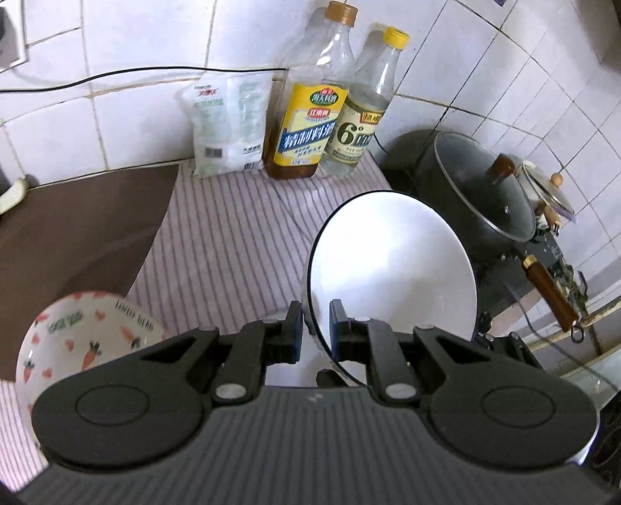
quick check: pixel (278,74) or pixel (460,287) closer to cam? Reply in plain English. Going with pixel (460,287).
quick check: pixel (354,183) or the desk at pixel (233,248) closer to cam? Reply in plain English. Going with the desk at pixel (233,248).
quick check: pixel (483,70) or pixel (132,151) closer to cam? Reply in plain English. Going with pixel (132,151).
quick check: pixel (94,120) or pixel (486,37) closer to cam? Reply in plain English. Going with pixel (94,120).
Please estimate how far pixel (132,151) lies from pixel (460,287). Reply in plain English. approx 42.4 cm
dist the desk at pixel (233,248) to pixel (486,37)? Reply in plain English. Around 54.0 cm.
